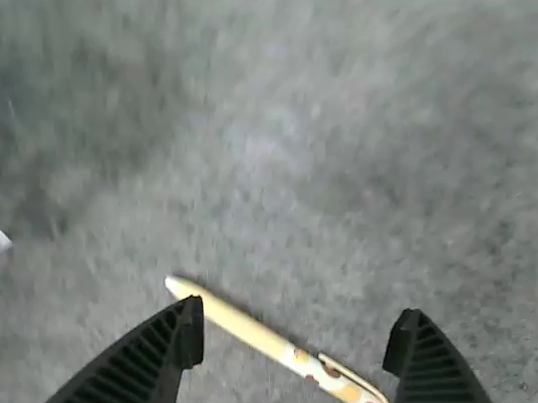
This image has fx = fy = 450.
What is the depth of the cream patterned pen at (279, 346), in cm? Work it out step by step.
Real size ≈ 1.3 cm
Endpoints: (272, 359), (285, 337)
Size in pixels = sqrt((285 - 272)^2 + (359 - 337)^2) = 26 px
Depth = focal length * real size / size in pixels = 450 * 1.3 / 26 = 22.5 cm
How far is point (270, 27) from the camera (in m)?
0.227
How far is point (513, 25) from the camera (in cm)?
23.0
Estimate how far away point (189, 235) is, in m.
0.231
